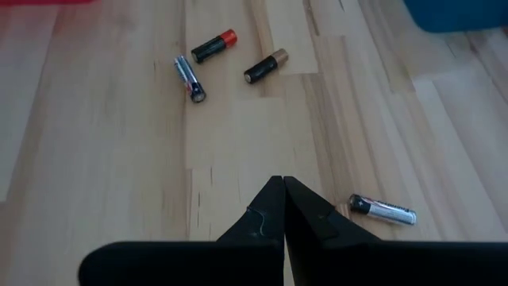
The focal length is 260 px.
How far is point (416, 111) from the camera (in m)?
0.248
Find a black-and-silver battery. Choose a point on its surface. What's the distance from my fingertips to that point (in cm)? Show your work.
Where the fingertips would meet: pixel (281, 188), depth ≈ 10.9 cm
Black-and-silver battery: pixel (394, 214), depth ≈ 19.6 cm
Forward = object depth - fingertip depth = 19.6 - 10.9 = 8.7 cm
Right of the fingertips ≈ 9.5 cm
Down from the fingertips ≈ 3.5 cm
Distance = sqrt(forward^2 + right^2 + down^2) = sqrt(8.7^2 + 9.5^2 + 3.5^2) = 13.3 cm
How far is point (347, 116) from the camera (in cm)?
24.2
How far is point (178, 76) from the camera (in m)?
0.250
